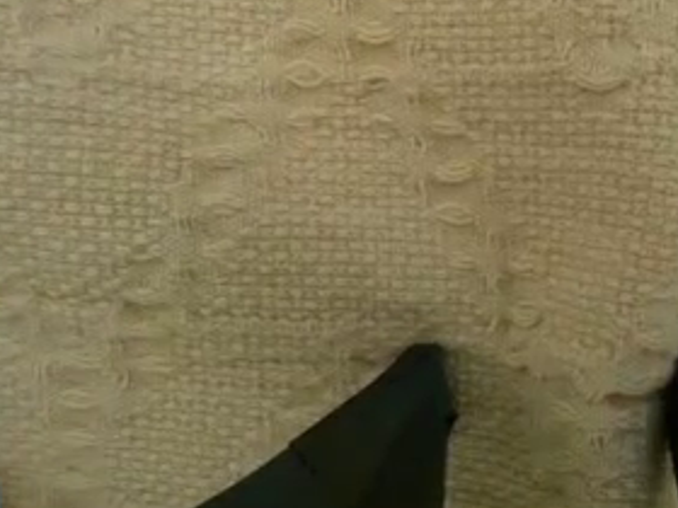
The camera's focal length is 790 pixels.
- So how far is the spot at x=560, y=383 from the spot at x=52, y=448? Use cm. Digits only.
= 6.6
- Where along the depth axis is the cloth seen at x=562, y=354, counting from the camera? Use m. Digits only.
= 0.096
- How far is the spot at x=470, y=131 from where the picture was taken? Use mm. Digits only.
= 95
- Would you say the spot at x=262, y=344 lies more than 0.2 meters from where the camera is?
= no
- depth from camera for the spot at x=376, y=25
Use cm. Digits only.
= 9.6
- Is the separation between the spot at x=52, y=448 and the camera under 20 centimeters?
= yes
